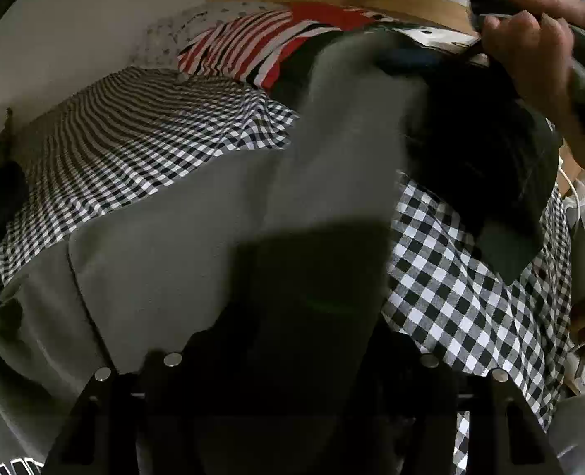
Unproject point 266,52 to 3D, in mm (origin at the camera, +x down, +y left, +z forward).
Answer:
(-282, 44, 310)

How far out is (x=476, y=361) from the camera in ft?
0.334

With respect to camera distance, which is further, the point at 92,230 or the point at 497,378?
the point at 92,230

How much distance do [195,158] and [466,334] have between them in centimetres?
24.4

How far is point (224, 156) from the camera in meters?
0.182

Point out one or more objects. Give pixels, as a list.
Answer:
- grey garment (174, 266)

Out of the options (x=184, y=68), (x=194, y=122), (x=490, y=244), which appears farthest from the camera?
(x=184, y=68)

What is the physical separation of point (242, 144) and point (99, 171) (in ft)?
0.546

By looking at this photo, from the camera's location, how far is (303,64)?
0.867 ft

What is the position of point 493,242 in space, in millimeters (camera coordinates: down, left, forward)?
(2, -120, 117)

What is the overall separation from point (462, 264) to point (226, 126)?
24.7cm

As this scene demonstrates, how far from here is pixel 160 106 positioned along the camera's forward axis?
0.319 meters

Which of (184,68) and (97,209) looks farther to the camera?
(184,68)

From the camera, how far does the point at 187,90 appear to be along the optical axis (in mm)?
359

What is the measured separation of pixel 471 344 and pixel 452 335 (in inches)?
0.58

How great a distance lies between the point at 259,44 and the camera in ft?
1.056

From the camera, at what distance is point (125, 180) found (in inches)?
7.72

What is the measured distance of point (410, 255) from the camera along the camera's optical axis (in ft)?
0.488
